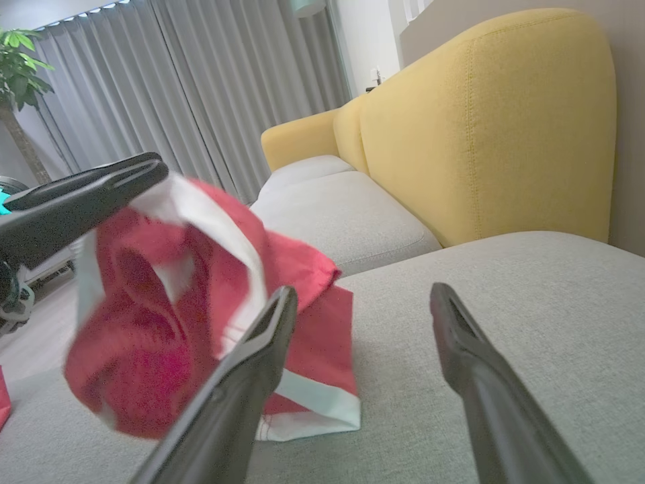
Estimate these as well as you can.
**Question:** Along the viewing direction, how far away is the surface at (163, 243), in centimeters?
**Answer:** 19.6

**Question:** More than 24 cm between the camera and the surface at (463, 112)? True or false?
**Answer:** true

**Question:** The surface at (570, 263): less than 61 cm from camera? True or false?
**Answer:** true

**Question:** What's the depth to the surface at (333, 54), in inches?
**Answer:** 135.9

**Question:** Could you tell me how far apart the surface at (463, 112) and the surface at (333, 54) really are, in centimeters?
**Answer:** 333.6

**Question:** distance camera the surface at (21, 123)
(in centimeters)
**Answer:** 309.9

